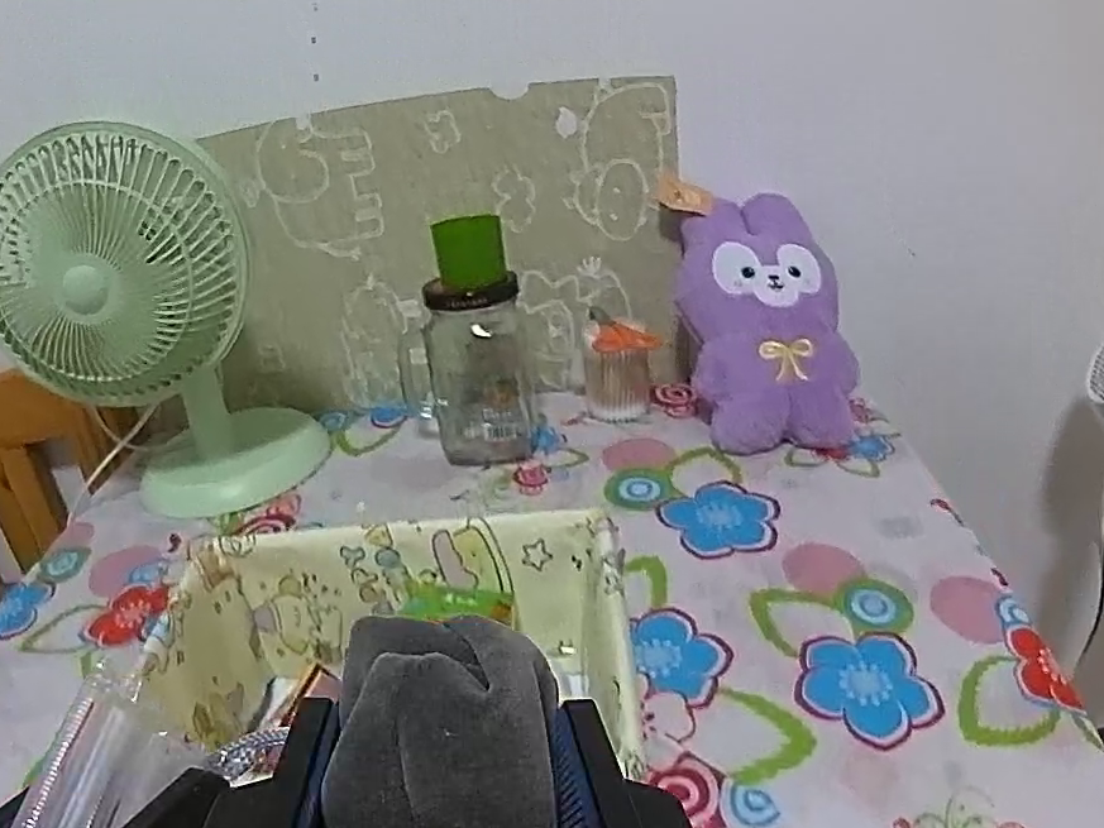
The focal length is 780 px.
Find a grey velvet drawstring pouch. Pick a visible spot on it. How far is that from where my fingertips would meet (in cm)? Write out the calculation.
Where the fingertips would meet: pixel (451, 740), depth ≈ 12.9 cm
Grey velvet drawstring pouch: pixel (439, 793), depth ≈ 8.8 cm
Ahead = object depth - fingertip depth = 8.8 - 12.9 = -4.1 cm
Right of the fingertips ≈ -0.2 cm
Down from the fingertips ≈ -0.5 cm
Total distance = √(ahead² + right² + down²) = √((-4.1)² + (-0.2)² + (-0.5)²) = 4.1 cm
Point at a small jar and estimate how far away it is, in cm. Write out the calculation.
Position in the image: (474, 324)
Edge pixels: (469, 289), (491, 465)
Span in the image = √((491 - 469)² + (465 - 289)²) = 177 px
True span ≈ 13.5 cm
Distance = focal length · true span / span in the image = 780 · 13.5 / 177 = 59.5 cm
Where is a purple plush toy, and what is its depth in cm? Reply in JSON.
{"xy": [755, 290], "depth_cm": 54.1}
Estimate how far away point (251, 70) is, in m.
0.579
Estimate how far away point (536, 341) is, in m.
0.693
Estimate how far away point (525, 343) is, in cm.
56.5
